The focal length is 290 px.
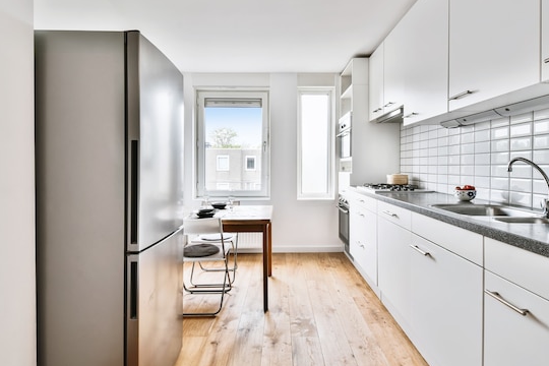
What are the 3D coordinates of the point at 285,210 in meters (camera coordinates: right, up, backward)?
(0.15, -0.40, -4.18)

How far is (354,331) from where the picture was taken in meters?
2.20

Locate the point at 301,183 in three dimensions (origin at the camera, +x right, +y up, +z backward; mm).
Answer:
(399, -2, -4284)

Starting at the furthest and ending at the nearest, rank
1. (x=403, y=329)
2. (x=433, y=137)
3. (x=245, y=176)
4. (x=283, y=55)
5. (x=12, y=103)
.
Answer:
(x=245, y=176)
(x=283, y=55)
(x=433, y=137)
(x=403, y=329)
(x=12, y=103)

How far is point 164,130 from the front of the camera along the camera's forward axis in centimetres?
153

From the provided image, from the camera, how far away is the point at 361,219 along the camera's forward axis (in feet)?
9.85

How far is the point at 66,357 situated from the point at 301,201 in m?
3.19

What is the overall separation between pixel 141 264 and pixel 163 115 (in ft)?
2.48

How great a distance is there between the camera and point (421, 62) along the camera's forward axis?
7.10 feet

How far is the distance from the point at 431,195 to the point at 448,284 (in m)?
1.06

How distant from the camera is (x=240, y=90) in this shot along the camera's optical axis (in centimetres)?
421

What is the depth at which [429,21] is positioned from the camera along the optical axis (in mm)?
2016

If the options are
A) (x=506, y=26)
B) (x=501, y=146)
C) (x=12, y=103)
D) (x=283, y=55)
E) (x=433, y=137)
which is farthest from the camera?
(x=283, y=55)

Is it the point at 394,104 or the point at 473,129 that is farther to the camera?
the point at 394,104

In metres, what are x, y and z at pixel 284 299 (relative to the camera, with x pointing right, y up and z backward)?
(0.09, -1.09, -2.75)

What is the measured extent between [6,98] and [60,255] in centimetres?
67

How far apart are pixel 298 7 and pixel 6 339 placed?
270cm

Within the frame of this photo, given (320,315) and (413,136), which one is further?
(413,136)

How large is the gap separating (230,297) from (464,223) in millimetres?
2192

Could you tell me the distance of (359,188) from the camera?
3045mm

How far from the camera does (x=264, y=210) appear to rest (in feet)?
9.89

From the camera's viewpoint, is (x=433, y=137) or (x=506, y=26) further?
(x=433, y=137)

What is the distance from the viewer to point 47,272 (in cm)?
127
